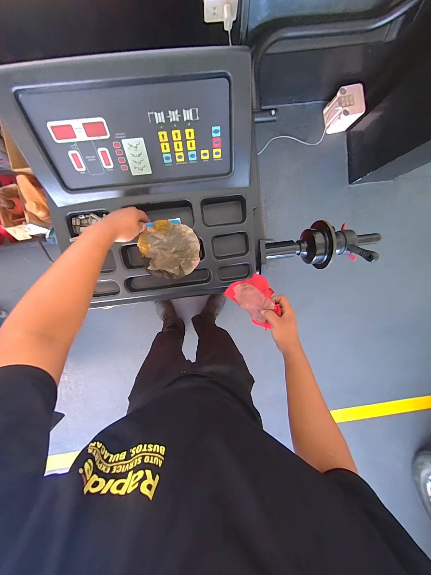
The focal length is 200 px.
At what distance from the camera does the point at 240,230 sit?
22.45 inches

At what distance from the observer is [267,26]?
2.205 ft

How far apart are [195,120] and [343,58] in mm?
1226

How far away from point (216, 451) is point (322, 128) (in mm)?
1737

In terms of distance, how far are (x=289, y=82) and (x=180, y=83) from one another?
1.136 meters

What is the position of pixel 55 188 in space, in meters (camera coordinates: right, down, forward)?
(-0.392, -0.241, 0.502)

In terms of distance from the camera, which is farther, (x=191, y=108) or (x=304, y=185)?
(x=304, y=185)

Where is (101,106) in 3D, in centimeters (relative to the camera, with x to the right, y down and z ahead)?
(-23.1, -36.7, 41.6)

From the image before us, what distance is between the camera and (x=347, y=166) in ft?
4.330

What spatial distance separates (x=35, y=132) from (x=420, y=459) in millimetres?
2703

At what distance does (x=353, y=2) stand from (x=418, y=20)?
19.03 inches

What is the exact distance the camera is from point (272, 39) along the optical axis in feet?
2.230

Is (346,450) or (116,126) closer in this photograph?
(346,450)

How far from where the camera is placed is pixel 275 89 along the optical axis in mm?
1142

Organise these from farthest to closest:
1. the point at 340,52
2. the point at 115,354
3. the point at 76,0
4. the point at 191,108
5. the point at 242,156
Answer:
the point at 115,354
the point at 340,52
the point at 76,0
the point at 242,156
the point at 191,108

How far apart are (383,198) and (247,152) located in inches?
55.22

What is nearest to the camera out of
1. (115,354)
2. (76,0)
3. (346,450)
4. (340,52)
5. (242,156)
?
(346,450)

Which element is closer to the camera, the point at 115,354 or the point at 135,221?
the point at 135,221

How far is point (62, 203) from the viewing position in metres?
0.525

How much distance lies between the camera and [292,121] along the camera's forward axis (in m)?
1.275

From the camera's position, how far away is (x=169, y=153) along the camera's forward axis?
484mm

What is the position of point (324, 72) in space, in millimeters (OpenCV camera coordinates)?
(590, -1163, 1108)

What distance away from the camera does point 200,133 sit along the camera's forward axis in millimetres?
464
